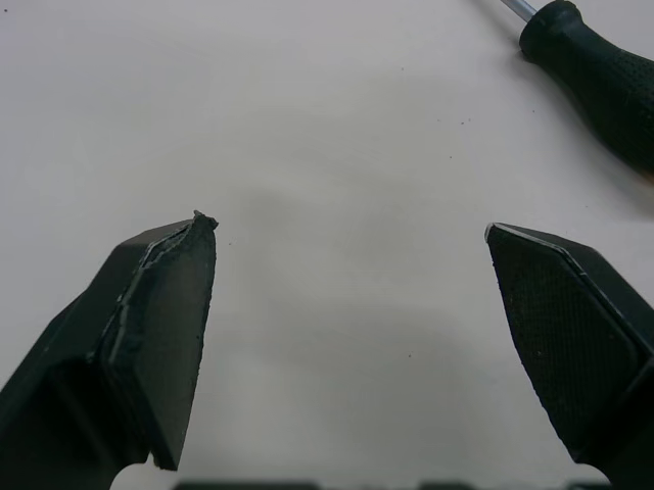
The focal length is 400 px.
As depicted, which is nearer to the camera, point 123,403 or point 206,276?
point 123,403

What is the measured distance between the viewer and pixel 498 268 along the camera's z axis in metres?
0.096

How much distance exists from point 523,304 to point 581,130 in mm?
112

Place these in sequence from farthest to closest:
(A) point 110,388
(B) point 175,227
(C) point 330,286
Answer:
1. (C) point 330,286
2. (B) point 175,227
3. (A) point 110,388

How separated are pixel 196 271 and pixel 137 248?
0.68 inches

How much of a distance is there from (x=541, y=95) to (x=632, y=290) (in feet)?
0.431

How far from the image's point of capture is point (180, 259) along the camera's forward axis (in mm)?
75

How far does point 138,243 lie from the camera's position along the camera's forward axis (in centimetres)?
7.1

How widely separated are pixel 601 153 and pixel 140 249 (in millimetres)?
166

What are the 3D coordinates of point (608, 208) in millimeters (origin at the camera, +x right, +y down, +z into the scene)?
(103, -13, 146)

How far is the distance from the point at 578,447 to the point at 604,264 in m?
0.031

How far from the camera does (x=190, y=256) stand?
0.081 meters

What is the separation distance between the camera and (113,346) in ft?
0.181

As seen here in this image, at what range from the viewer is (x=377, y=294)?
0.129 metres

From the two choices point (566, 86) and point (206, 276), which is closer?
point (206, 276)

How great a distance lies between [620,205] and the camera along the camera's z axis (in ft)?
0.477

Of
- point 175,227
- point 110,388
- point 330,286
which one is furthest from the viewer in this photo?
point 330,286

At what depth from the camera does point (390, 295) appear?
127mm

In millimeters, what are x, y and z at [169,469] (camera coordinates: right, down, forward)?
(-27, 38, 67)

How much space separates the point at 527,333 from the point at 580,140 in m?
0.112

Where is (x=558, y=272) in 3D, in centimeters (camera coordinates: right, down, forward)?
(4.1, 0.5, 7.1)

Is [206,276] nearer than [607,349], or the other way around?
[607,349]

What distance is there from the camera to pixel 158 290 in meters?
0.064
